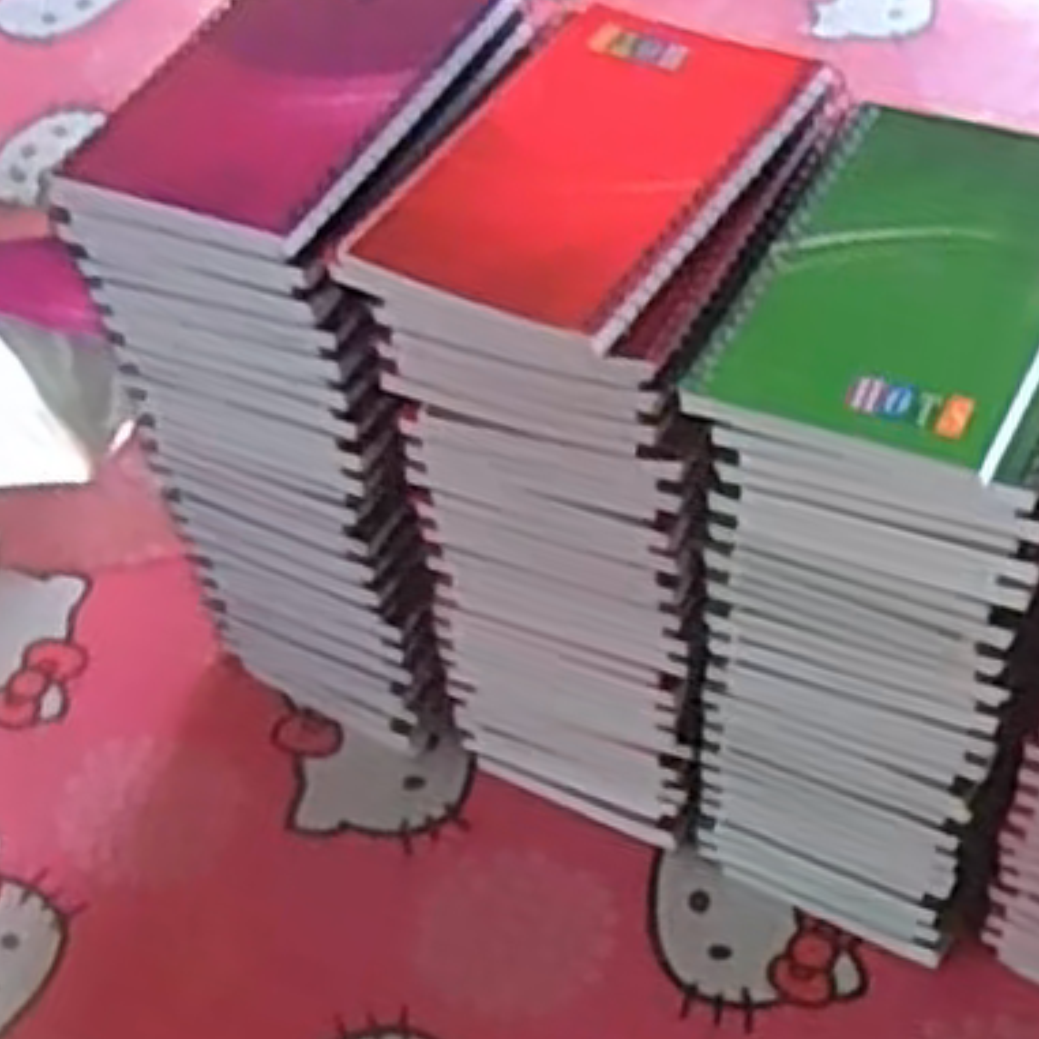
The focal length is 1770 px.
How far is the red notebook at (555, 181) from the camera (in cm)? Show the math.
Opposite edges: (338, 272), (830, 71)
Actual size ≈ 14.8 cm
Size in pixels = √((830 − 338)² + (272 − 71)²) = 531 px
Depth = focal length × actual size ÷ size in pixels = 1770 × 14.8 ÷ 531 = 49.3 cm
